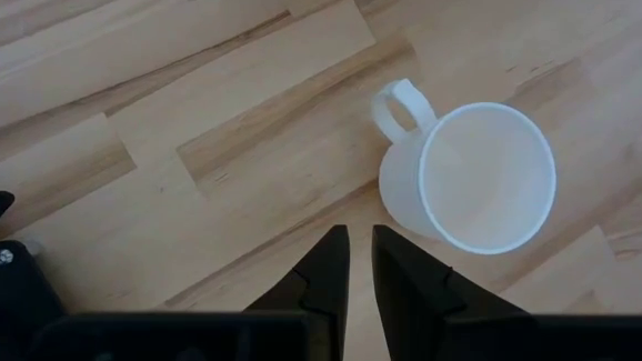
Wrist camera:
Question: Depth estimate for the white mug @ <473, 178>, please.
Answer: approx. 261mm

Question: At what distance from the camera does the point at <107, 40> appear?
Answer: approx. 253mm

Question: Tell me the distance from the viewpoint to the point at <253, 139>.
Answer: approx. 265mm

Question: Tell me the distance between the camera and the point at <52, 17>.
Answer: approx. 249mm

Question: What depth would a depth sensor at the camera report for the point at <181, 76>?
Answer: approx. 259mm

